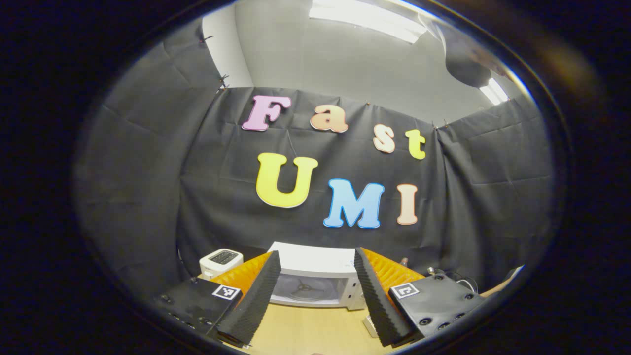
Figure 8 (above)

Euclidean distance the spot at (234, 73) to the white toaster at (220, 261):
2.31 meters
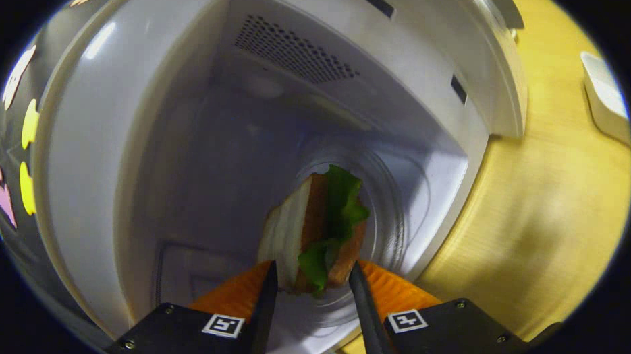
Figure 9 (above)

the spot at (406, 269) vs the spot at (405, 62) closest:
the spot at (405, 62)
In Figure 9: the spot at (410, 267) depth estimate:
0.15 meters
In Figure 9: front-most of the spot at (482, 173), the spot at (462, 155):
the spot at (462, 155)
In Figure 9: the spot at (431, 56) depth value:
0.07 meters
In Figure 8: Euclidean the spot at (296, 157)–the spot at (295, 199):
0.29 meters
